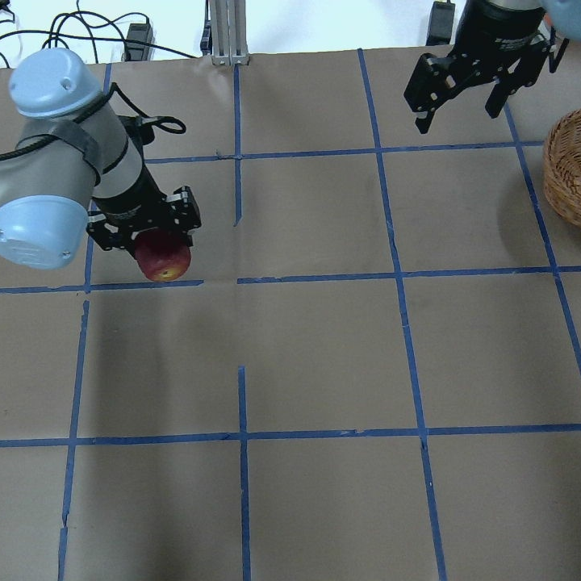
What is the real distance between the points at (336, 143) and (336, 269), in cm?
24.8
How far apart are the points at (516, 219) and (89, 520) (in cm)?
79.0
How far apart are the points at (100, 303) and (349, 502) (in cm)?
46.6
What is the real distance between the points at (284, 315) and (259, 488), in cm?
25.6
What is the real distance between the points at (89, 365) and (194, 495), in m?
0.246
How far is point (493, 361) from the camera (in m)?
0.808
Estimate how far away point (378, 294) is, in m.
0.863
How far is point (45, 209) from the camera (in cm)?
47.5
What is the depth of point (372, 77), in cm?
103.9
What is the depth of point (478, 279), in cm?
86.3
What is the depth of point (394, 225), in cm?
90.8
